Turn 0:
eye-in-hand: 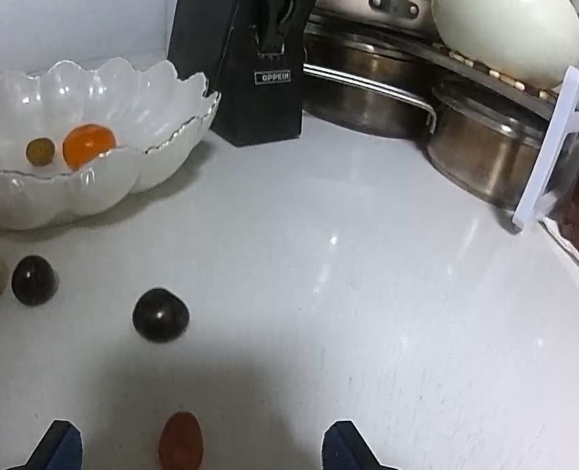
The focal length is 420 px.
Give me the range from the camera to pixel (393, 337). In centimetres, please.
About 23.5 cm.
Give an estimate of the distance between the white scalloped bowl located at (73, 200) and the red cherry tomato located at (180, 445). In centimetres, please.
About 15.9 cm.
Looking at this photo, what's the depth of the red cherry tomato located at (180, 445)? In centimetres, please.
About 14.6 cm.
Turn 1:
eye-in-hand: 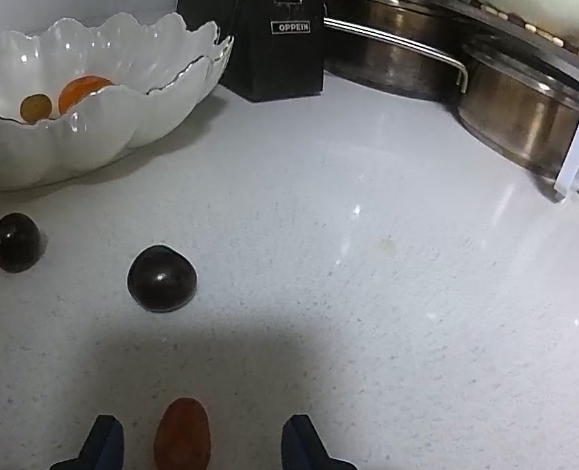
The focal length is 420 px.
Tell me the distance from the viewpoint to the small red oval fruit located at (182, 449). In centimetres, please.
About 11.2 cm.
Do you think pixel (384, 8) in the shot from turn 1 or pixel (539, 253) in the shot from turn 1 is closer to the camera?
Pixel (539, 253) in the shot from turn 1.
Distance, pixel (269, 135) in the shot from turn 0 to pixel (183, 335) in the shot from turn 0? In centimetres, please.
About 26.2 cm.
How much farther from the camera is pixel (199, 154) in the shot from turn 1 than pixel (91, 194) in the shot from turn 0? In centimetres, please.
4.7 cm.
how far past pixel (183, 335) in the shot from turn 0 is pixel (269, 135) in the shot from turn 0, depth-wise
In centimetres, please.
About 21.1 cm.
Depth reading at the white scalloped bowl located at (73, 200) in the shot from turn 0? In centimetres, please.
About 22.8 cm.
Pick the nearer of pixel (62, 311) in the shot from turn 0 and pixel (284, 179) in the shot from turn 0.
Pixel (62, 311) in the shot from turn 0.
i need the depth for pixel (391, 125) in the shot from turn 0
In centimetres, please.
About 49.0 cm.
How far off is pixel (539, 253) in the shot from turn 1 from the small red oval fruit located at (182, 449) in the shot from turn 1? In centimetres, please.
About 25.6 cm.
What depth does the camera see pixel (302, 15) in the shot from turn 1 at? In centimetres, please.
About 34.4 cm.
